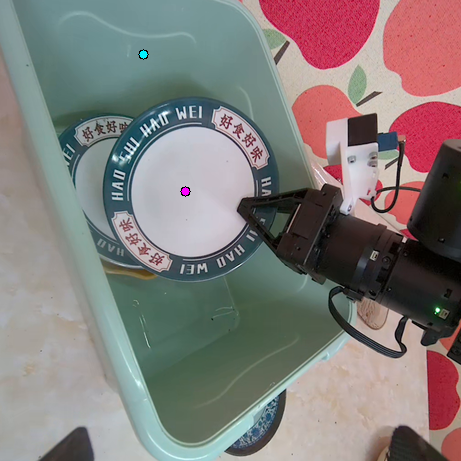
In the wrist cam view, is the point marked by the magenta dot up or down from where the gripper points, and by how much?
Up: 0.011 meters
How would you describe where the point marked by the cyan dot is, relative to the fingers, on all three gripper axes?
Left: 0.104 meters; up: 0.130 meters; forward: 0.339 meters
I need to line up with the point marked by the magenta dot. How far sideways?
Left: 0.053 meters
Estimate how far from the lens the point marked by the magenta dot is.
About 0.310 meters
